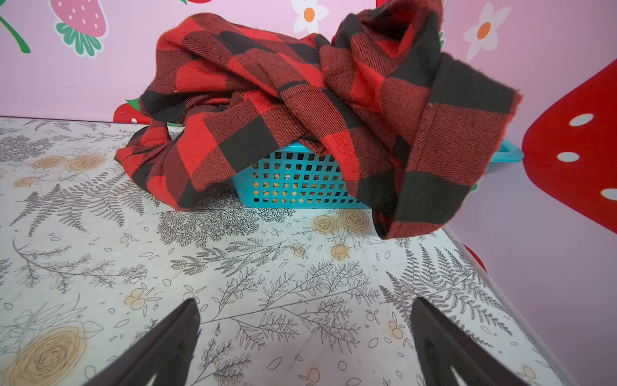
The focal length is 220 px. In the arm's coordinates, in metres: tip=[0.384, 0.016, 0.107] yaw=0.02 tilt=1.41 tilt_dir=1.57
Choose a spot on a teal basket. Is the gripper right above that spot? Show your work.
Teal basket: at (296, 179)
Where the gripper would land: (285, 384)
Gap right in the picture ≈ -0.001 m
Gap up in the picture ≈ 0.148 m
Picture right, in the arm's axes = (cos(yaw), sin(yaw)) = (cos(0.02), sin(0.02)) = (1.000, 0.020)
Picture up, in the arm's axes = (-sin(yaw), cos(yaw)) = (-0.020, 1.000)
Move = gap right · picture right + gap up · picture up = -0.001 · (1.000, 0.020) + 0.148 · (-0.020, 1.000) = (-0.004, 0.148) m
New position = tip + move = (0.384, 0.016) + (-0.004, 0.148) = (0.380, 0.164) m
Length of the move = √((-0.004)² + 0.148²) = 0.148 m
Lined up (within 0.02 m)? 0.148 ≥ 0.02, so no
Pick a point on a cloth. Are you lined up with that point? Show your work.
Cloth: at (406, 114)
Where the gripper would land: (285, 384)
Gap right in the picture ≈ 0.050 m
Gap up in the picture ≈ 0.071 m
Picture right, in the arm's axes = (cos(yaw), sin(yaw)) = (cos(0.02), sin(0.02)) = (1.000, 0.020)
Picture up, in the arm's axes = (-sin(yaw), cos(yaw)) = (-0.020, 1.000)
Move = gap right · picture right + gap up · picture up = 0.050 · (1.000, 0.020) + 0.071 · (-0.020, 1.000) = (0.049, 0.072) m
New position = tip + move = (0.384, 0.016) + (0.049, 0.072) = (0.433, 0.088) m
Length of the move = √(0.049² + 0.072²) = 0.087 m
Lined up (within 0.02 m)? 0.087 ≥ 0.02, so no
